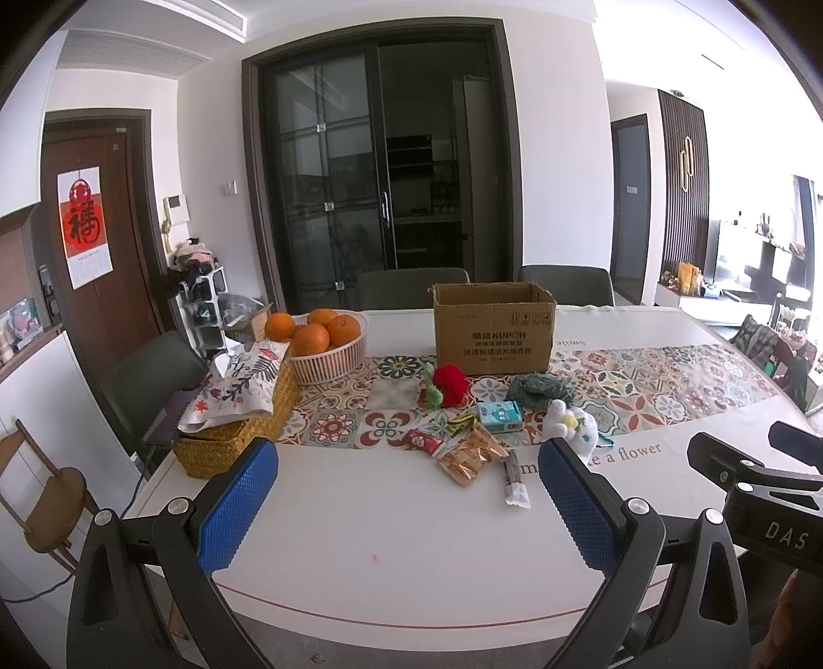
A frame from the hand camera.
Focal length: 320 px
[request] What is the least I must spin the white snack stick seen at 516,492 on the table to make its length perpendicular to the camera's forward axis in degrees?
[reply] approximately 90°
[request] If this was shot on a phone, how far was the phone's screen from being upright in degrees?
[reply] approximately 26°
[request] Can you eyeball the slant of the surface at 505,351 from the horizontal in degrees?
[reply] approximately 90°
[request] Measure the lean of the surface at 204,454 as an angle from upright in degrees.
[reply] approximately 3°
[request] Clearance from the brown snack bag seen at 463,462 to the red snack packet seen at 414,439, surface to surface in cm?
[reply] approximately 2cm
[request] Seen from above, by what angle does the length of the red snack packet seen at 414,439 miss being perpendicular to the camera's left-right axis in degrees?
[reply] approximately 57°
